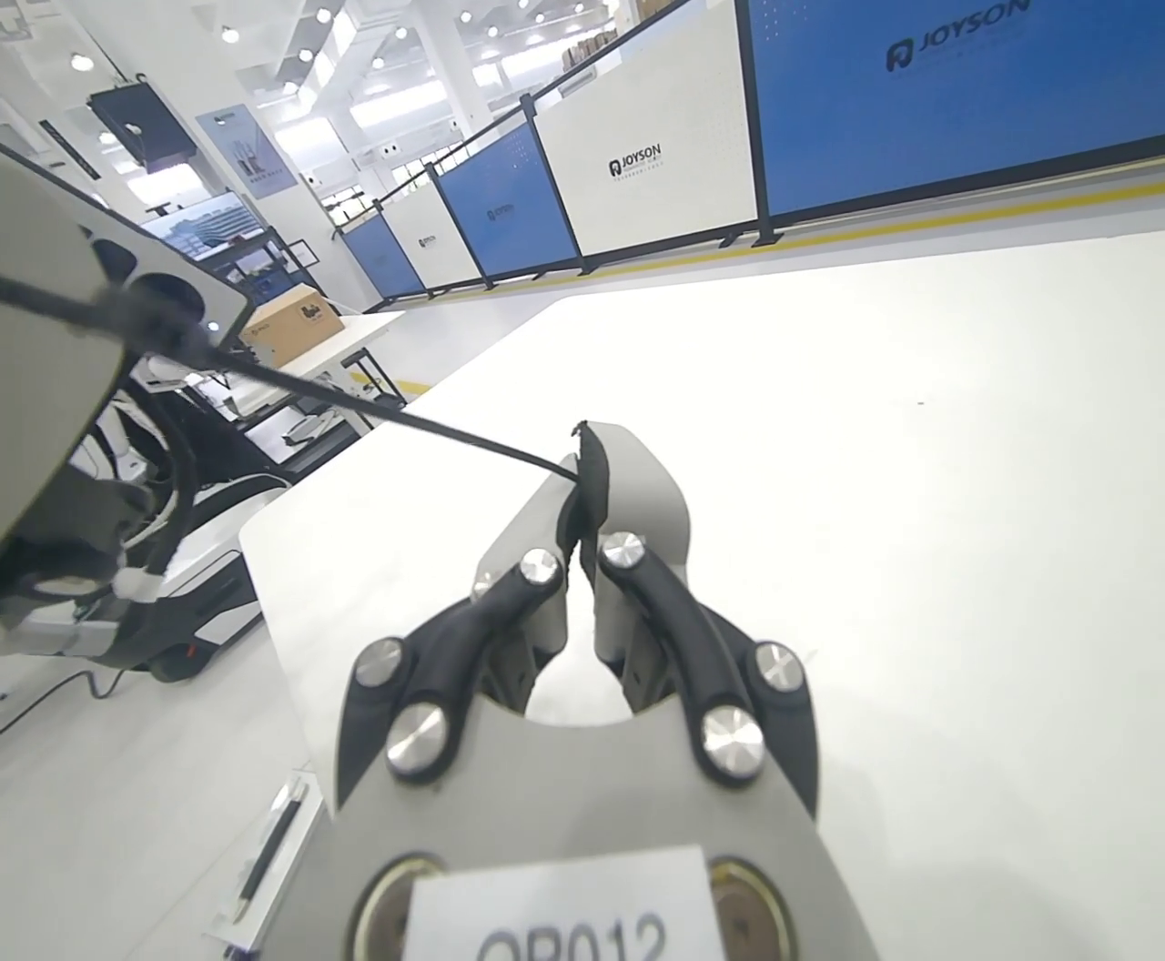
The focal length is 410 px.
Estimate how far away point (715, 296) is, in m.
0.493
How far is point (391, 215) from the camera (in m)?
3.766
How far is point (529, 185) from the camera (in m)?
2.864
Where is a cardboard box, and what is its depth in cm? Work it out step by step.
Location: (288, 325)
Opposite edges: (252, 347), (327, 303)
Span in pixels = √((327 - 252)² + (347 - 303)²) = 87 px
True span ≈ 28.6 cm
Distance = focal length × true span / span in pixels = 410 × 28.6 / 87 = 134.8 cm
